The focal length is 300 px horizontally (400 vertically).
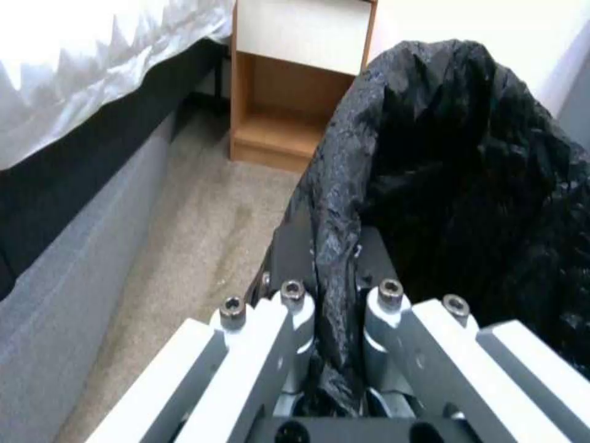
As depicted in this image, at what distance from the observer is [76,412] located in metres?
0.461

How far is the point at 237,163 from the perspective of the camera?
1026 millimetres

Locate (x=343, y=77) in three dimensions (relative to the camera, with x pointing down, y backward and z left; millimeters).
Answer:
(-421, -1169, -189)

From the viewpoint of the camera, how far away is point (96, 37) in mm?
359

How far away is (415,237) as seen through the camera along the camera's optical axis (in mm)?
206

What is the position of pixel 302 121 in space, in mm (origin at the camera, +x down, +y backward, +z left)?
(-292, -1172, -31)

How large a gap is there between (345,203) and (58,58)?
345mm

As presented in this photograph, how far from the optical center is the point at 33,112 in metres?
0.295

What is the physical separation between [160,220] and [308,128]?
23.39 inches

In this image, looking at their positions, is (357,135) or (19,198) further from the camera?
(19,198)

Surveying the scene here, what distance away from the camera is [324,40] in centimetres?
85.0

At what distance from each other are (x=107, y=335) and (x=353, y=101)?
1.939 ft

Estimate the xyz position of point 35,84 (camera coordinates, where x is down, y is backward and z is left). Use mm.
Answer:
(-98, -283, 245)

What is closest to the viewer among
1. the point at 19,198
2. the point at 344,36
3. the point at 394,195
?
the point at 394,195

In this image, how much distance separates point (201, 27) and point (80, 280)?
475 mm

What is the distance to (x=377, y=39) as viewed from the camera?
113.9 centimetres

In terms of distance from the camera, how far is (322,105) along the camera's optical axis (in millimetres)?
1225

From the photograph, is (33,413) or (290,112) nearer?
(33,413)

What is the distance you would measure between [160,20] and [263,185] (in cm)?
48.9

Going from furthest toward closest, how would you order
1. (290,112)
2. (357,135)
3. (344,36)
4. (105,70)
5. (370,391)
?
(290,112) → (344,36) → (105,70) → (357,135) → (370,391)

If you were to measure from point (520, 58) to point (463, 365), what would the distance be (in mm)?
1407

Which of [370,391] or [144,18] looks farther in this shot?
[144,18]

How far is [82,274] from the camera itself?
1.472 feet
